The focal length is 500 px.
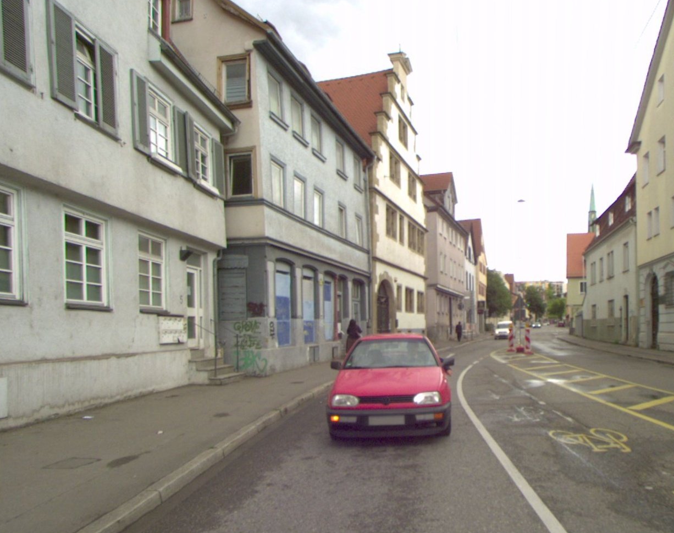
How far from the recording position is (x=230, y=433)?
24.8 ft

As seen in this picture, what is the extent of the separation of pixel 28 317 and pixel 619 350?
24.4m

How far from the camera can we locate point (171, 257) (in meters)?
12.3

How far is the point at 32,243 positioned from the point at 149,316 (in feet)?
10.8

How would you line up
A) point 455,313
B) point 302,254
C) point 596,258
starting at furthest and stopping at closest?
point 455,313
point 596,258
point 302,254

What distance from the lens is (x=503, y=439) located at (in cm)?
661

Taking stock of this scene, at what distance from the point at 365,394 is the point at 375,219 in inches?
739

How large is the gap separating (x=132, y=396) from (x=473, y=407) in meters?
6.65

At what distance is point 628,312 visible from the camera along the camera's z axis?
27439mm

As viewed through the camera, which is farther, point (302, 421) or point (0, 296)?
point (302, 421)

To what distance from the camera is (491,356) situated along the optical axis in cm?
2272

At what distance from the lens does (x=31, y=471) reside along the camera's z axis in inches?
235

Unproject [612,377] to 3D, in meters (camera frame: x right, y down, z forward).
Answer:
(8.19, 3.21, 13.41)

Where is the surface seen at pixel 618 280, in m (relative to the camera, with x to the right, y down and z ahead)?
(17.86, 0.78, 29.30)

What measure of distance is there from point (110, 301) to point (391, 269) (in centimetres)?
1812

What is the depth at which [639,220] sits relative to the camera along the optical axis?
25114mm

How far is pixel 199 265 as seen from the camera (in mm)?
13987

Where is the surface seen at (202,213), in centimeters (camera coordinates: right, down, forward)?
(-316, -124, 1342)

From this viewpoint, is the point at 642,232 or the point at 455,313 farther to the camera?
the point at 455,313

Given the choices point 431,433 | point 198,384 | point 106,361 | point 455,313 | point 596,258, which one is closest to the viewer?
point 431,433

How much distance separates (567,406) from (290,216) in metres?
10.4

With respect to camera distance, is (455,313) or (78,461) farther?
(455,313)

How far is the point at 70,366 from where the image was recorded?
8.87 meters
